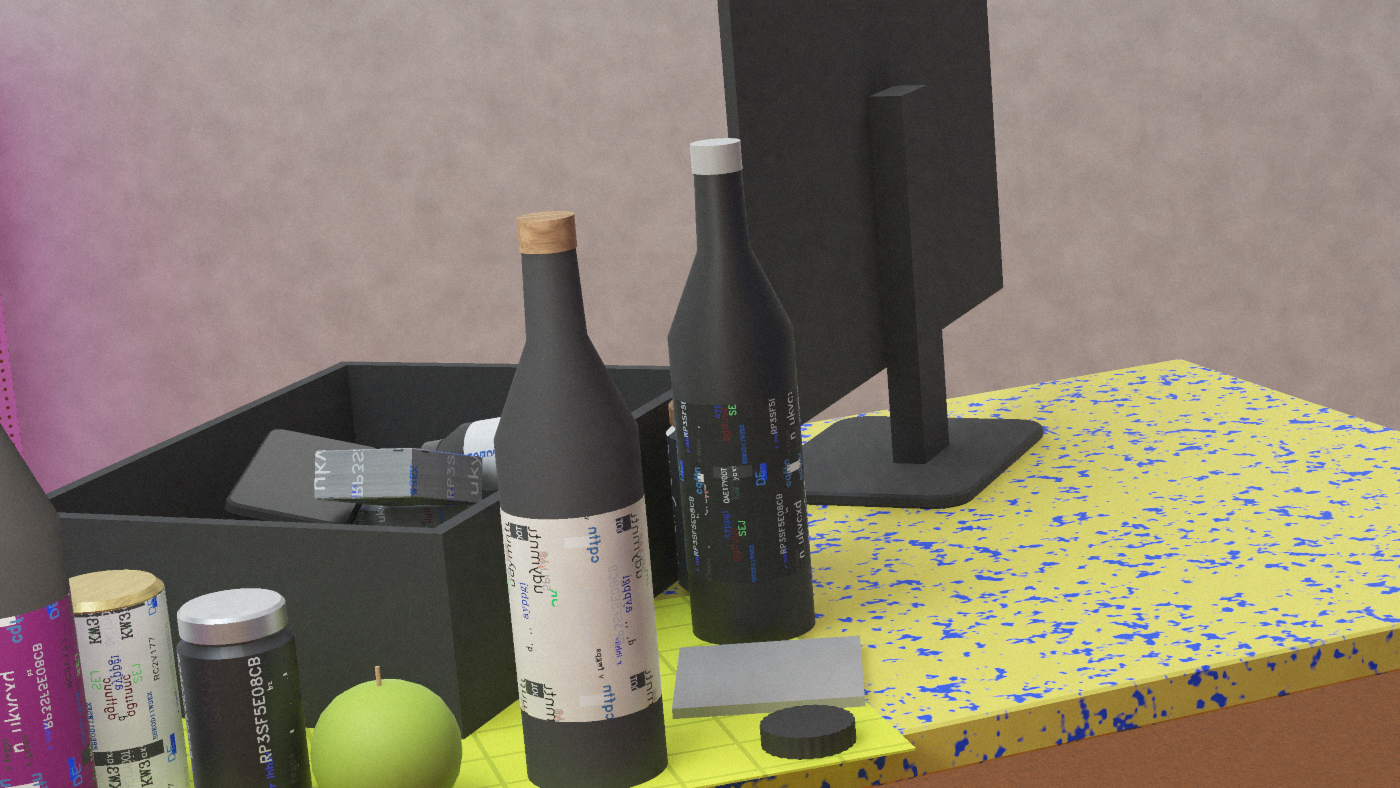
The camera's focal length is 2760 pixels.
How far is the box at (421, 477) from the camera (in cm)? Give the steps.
Actual size ≈ 10.4 cm
Edge pixels: (315, 477), (481, 477)
Size in pixels = 481 − 315 = 166 px
Depth = focal length × actual size ÷ size in pixels = 2760 × 10.4 ÷ 166 = 172.9 cm
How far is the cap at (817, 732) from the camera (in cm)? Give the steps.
Actual size ≈ 5.1 cm
Edge pixels: (760, 732), (855, 732)
Size in pixels = 855 − 760 = 95 px
Depth = focal length × actual size ÷ size in pixels = 2760 × 5.1 ÷ 95 = 148.2 cm
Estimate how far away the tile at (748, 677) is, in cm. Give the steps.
Actual size ≈ 10.8 cm
Edge pixels: (675, 683), (862, 670)
Size in pixels = √((862 − 675)² + (683 − 670)²) = 187 px
Depth = focal length × actual size ÷ size in pixels = 2760 × 10.8 ÷ 187 = 159.4 cm
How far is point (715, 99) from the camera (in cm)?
467.7
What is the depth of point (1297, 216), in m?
4.613
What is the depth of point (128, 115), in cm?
480.0
